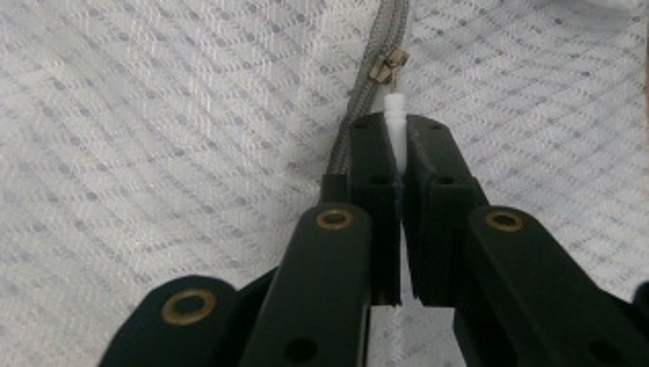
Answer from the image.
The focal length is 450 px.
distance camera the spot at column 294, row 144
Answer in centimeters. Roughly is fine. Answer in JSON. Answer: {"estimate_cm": 13}
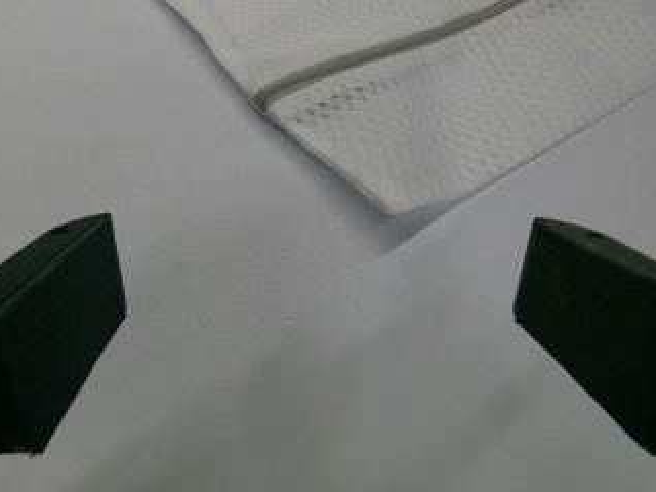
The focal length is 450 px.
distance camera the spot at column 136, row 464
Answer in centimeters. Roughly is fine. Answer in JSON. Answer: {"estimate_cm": 12}
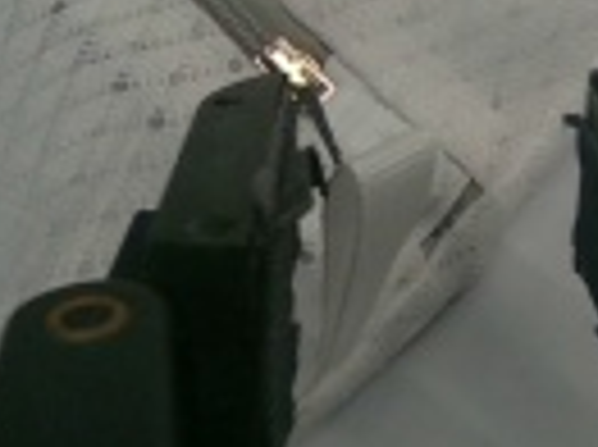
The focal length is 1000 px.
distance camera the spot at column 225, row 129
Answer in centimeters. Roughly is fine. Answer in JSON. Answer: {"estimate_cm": 9}
